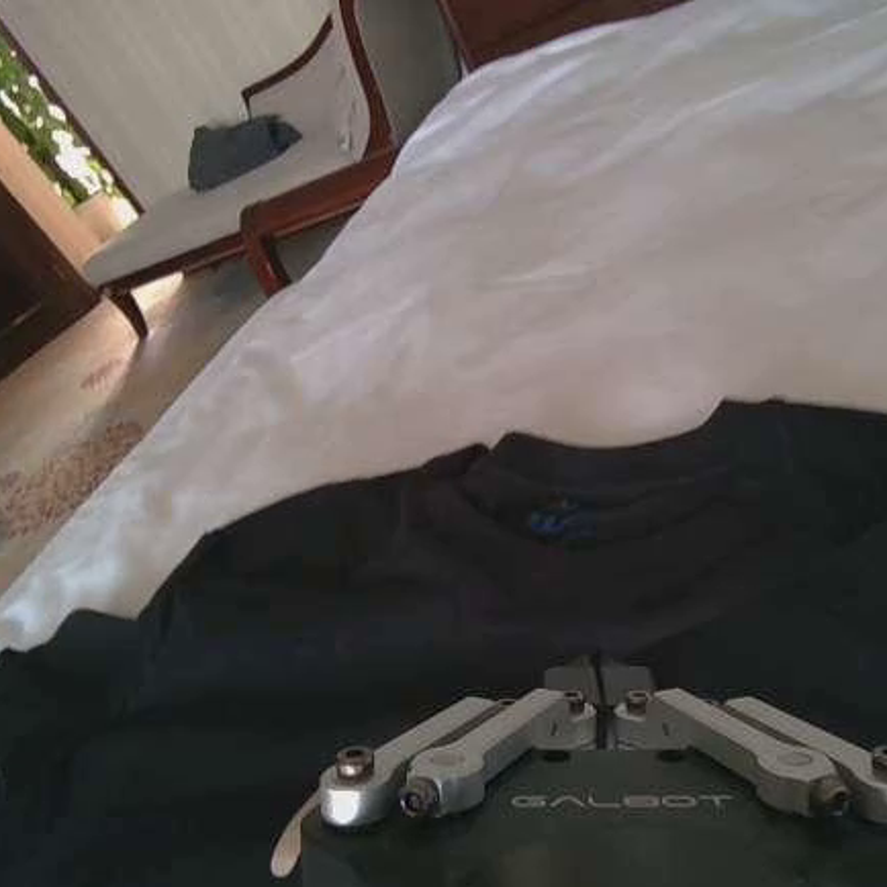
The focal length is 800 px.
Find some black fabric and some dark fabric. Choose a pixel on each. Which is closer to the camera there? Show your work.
Black fabric: pixel (883, 577), depth: about 29.5 cm
Dark fabric: pixel (225, 152), depth: about 329.4 cm
Compare the depths: 29.5 < 329.4
Closer to the camera: black fabric
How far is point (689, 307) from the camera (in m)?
0.496
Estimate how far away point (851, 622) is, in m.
0.290
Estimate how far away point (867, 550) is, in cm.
30.2
